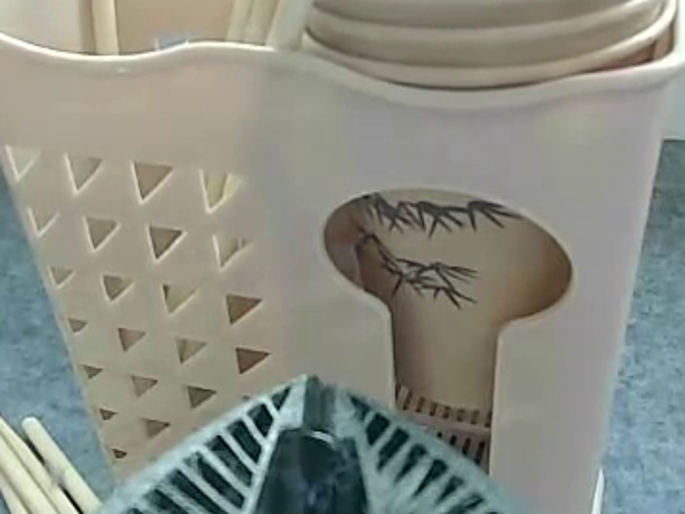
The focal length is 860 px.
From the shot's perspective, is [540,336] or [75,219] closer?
[540,336]

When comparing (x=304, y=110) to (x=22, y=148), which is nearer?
(x=304, y=110)

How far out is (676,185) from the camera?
1.351 feet

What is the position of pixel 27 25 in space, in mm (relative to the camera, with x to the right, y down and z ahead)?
(-72, -53, 201)

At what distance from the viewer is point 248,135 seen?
16.3 centimetres

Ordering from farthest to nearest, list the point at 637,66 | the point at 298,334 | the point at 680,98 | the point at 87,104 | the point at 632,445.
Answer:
1. the point at 680,98
2. the point at 632,445
3. the point at 298,334
4. the point at 87,104
5. the point at 637,66

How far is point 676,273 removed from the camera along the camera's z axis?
0.354 m

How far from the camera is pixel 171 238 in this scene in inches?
7.39

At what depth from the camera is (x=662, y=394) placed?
0.296 meters

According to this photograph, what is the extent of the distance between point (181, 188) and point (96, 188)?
0.021 meters

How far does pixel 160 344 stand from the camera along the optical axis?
21.0 cm

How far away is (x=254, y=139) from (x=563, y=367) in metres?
0.078

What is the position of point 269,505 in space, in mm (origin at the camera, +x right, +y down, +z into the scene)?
(-9, 31, 109)

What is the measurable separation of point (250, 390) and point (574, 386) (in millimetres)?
76

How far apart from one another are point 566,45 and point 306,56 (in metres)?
0.044

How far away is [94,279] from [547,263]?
4.10 inches

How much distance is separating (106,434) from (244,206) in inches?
3.84

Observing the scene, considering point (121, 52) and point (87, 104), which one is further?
point (121, 52)

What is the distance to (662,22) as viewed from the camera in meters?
0.147

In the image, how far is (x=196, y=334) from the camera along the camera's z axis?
0.203m

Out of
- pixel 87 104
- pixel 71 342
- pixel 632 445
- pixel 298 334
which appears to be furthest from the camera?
pixel 632 445

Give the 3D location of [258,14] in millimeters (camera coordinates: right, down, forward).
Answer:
(-21, -61, 218)

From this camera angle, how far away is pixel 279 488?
114mm
